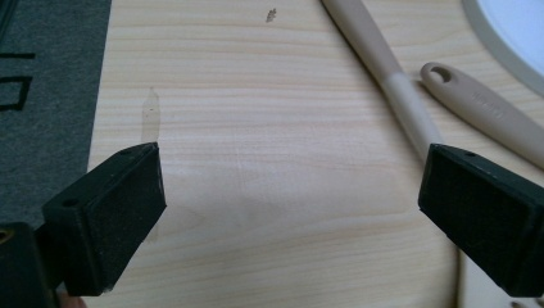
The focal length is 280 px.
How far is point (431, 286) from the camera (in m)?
0.143
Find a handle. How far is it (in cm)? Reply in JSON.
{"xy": [471, 99], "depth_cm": 17.8}
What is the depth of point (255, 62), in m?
0.186
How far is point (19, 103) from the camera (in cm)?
63.3
